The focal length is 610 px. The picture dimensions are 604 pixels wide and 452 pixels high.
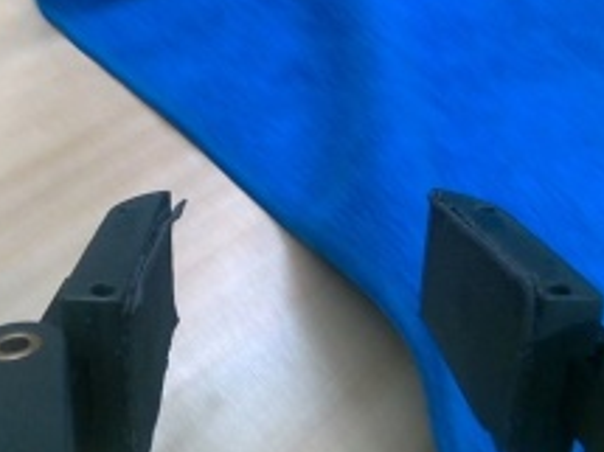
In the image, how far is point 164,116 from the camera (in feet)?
0.60

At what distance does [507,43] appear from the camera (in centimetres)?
22.0

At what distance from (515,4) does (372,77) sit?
7.6cm

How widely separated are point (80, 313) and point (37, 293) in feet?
0.29

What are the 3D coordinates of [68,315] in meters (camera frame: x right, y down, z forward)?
(-0.027, 0.010, 0.069)

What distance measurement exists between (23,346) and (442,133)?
153 mm

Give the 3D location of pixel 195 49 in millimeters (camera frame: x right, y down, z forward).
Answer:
(-36, -59, 199)

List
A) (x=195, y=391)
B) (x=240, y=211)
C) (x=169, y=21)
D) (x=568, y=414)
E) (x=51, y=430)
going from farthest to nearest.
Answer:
(x=169, y=21)
(x=240, y=211)
(x=195, y=391)
(x=568, y=414)
(x=51, y=430)

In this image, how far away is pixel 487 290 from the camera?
3.23 inches

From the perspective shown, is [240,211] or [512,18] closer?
[240,211]

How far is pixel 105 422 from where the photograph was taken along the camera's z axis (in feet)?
0.24

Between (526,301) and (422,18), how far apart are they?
166 mm

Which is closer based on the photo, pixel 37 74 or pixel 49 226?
pixel 49 226

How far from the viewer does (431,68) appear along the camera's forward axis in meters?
0.21

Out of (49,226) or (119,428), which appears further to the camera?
(49,226)

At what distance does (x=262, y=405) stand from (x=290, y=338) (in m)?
0.02

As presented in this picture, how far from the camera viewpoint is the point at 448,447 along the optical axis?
133mm

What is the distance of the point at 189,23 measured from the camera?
0.20m

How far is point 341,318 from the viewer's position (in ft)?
0.52

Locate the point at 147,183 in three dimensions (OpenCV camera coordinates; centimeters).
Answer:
(-4.4, -1.2, 17.0)

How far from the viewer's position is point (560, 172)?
0.636ft

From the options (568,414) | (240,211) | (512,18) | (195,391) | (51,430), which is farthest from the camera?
(512,18)

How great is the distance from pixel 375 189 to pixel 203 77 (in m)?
0.07
